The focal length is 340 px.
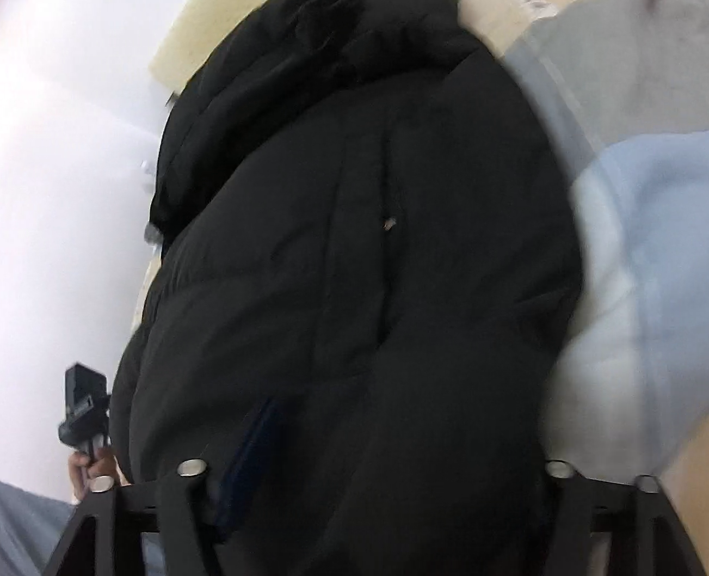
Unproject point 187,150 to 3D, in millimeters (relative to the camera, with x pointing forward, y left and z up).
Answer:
(338, 198, 166)

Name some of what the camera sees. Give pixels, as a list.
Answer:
- white wall (37, 224)

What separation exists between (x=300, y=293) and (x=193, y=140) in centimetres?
29.3

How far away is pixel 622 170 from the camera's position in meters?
0.10

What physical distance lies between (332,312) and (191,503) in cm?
9.4

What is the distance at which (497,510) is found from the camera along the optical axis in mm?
60

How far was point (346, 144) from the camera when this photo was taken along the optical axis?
21.6 centimetres

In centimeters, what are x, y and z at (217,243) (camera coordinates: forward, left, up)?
(21.3, 9.3, 3.1)

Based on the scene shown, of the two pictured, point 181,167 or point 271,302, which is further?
point 181,167

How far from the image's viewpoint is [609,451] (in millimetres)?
69

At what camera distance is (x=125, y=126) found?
1420mm

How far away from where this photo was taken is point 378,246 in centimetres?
14.4

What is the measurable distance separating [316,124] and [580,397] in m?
0.26

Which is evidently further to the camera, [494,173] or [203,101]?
[203,101]

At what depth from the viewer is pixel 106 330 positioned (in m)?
1.24

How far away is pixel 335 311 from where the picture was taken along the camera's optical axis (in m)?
0.14

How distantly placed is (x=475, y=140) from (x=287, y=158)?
15.2 centimetres

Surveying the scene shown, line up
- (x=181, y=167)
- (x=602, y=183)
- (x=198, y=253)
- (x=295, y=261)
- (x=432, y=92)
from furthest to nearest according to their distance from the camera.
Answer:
(x=181, y=167) > (x=198, y=253) > (x=432, y=92) > (x=295, y=261) > (x=602, y=183)
